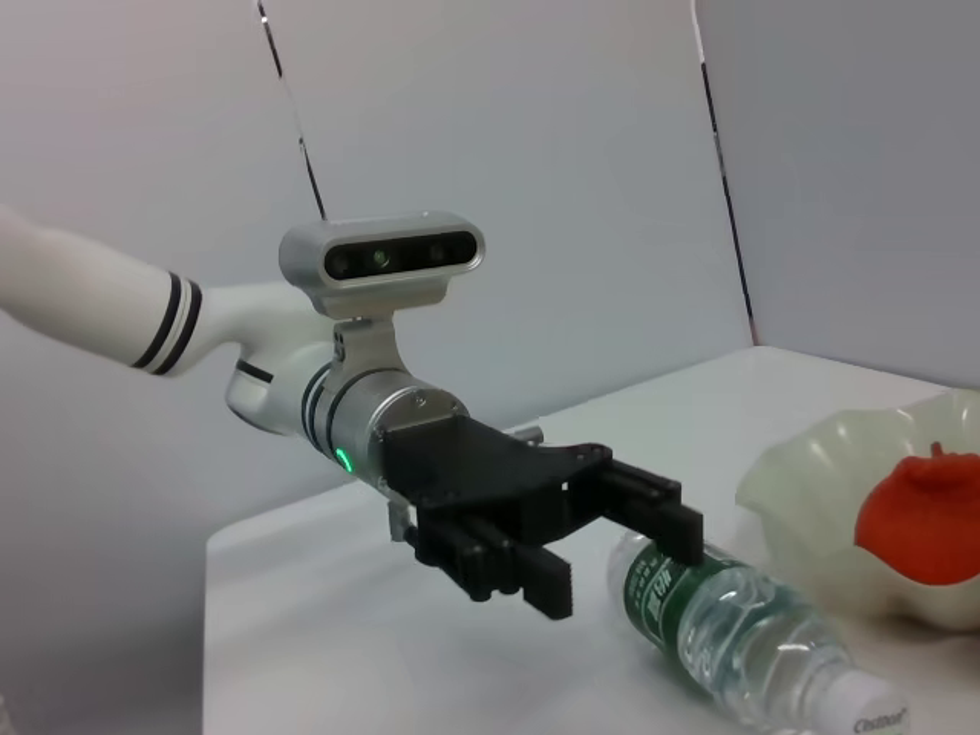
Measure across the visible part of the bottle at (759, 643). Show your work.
True size ~ 5.9 cm
Edge pixels: (710, 696), (802, 597)
Size in pixels = sqrt((802 - 710)**2 + (696 - 597)**2) = 135 px
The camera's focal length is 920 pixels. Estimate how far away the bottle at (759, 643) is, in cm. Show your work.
Distance = focal length * true size / size in pixels = 920 * 5.9 / 135 = 40.2 cm
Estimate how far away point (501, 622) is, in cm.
56.5
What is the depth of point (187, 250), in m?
0.86
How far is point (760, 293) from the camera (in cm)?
96.2
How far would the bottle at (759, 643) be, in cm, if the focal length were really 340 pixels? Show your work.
Distance = focal length * true size / size in pixels = 340 * 5.9 / 135 = 14.9 cm
